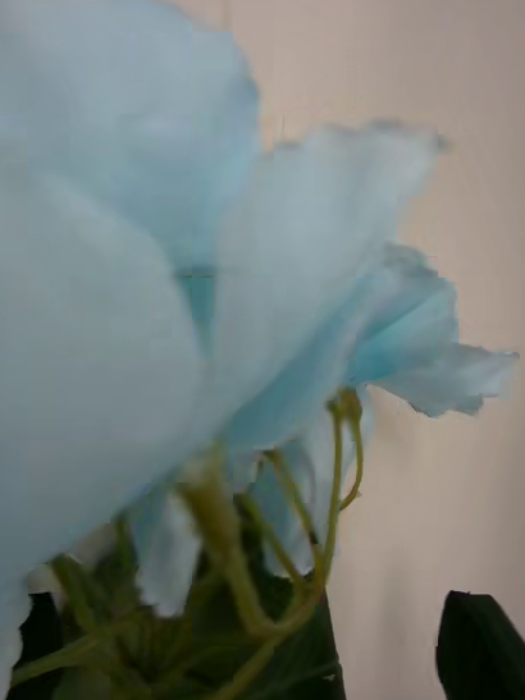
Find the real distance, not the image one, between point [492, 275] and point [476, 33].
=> 3.5 inches
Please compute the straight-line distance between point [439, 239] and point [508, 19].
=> 3.8 inches
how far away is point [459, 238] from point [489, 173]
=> 1.2 inches
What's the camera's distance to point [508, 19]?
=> 7.5 inches
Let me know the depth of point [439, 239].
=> 6.7 inches
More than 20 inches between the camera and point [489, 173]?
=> nope
